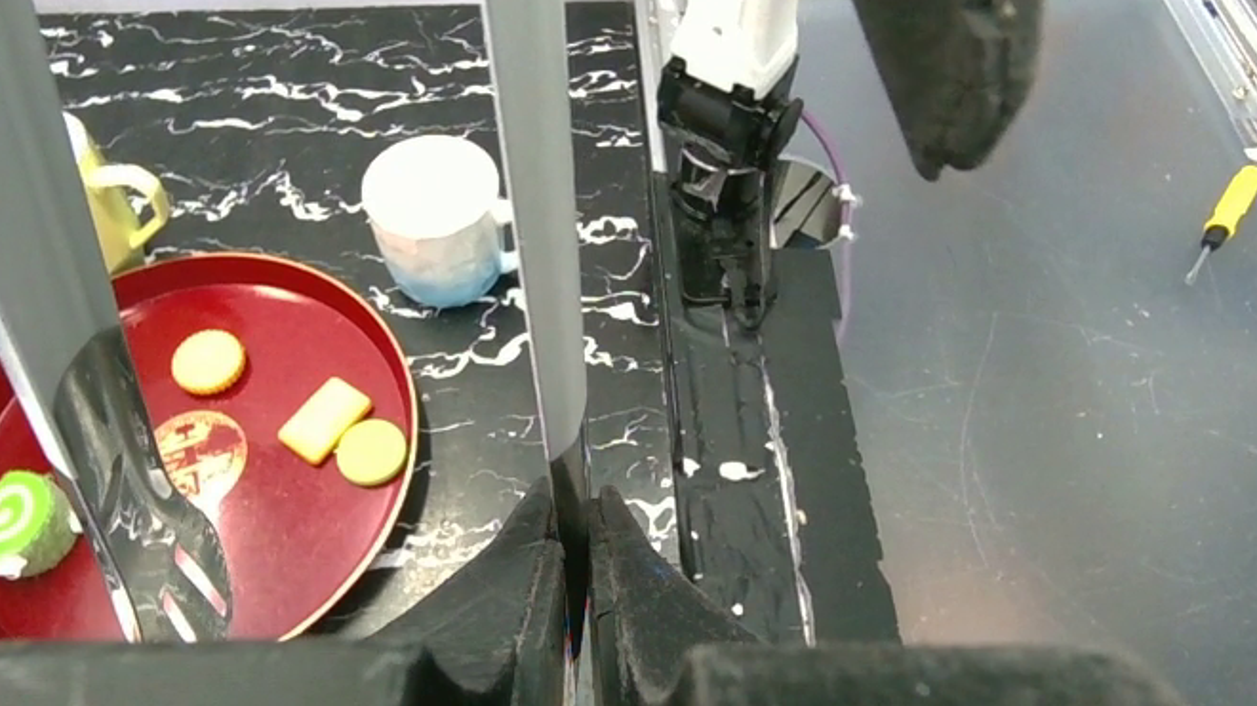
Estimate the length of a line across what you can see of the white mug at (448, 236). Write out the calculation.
Real span ~ 11.6 cm
Edge pixels: (412, 139), (473, 301)
Apparent span = sqrt((473 - 412)**2 + (301 - 139)**2) = 173 px
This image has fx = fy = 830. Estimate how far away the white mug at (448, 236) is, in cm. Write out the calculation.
Distance from the camera = focal length * real span / apparent span = 830 * 11.6 / 173 = 55.7 cm
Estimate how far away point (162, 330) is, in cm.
58.1
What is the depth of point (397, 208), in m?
0.527
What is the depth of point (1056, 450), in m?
0.547
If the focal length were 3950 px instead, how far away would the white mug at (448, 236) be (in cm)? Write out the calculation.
Distance from the camera = focal length * real span / apparent span = 3950 * 11.6 / 173 = 264.9 cm
